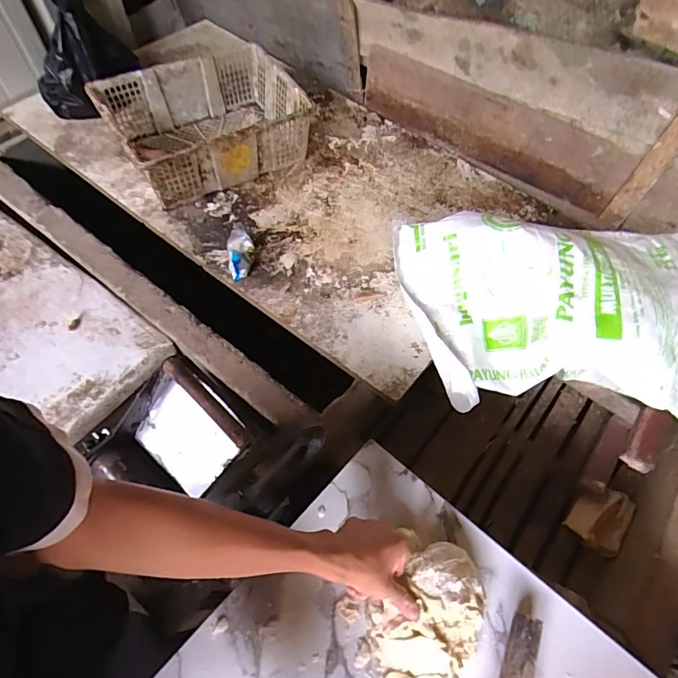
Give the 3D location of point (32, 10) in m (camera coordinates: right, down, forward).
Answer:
(-0.705, -0.757, 1.110)

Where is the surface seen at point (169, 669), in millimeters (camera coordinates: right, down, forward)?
(-195, 383, 507)

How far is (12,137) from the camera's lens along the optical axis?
1256 mm

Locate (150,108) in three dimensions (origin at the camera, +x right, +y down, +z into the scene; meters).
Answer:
(-0.476, -0.585, 1.192)

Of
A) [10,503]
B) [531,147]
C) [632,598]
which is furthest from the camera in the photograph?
[531,147]

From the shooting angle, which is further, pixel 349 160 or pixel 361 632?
pixel 349 160

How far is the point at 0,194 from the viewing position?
3.902 feet

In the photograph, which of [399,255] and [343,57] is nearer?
[399,255]

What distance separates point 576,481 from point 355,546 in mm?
717

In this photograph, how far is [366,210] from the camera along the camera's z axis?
1.184m

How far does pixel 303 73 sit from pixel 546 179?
33.51 inches

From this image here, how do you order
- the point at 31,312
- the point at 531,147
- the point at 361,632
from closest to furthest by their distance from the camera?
the point at 361,632, the point at 31,312, the point at 531,147

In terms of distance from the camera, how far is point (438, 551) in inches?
20.93

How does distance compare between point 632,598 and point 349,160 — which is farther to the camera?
point 349,160

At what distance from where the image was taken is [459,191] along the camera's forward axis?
1239mm

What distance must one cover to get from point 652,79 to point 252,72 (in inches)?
38.44

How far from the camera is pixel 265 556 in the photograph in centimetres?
40.8

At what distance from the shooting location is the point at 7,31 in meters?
1.143

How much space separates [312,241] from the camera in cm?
112.2

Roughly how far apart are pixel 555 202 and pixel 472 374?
0.714 metres

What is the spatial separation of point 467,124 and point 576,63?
314 mm

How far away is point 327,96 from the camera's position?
1431 millimetres

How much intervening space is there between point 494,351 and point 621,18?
53.42 inches
